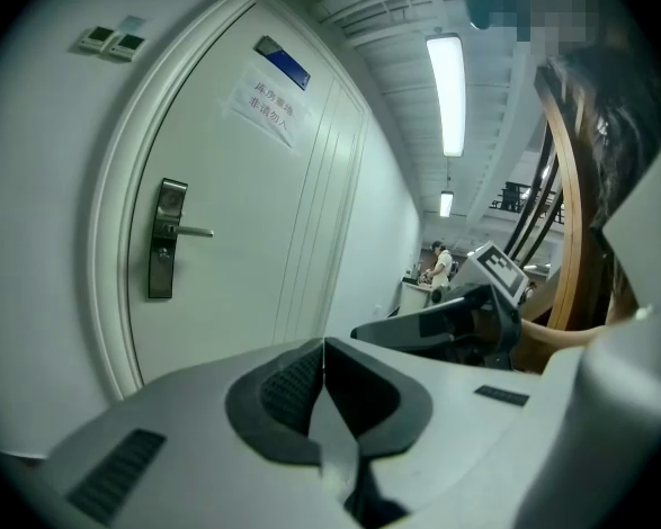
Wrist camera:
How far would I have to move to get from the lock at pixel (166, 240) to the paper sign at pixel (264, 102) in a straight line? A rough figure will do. 56 cm
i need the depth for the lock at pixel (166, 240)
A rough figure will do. 34 cm
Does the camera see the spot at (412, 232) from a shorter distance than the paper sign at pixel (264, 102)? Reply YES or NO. NO
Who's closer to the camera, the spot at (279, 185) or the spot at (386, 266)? the spot at (279, 185)
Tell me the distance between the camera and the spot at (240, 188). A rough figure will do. 48 cm
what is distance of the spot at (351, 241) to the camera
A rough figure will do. 119 cm
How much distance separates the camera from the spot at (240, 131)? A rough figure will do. 41 cm
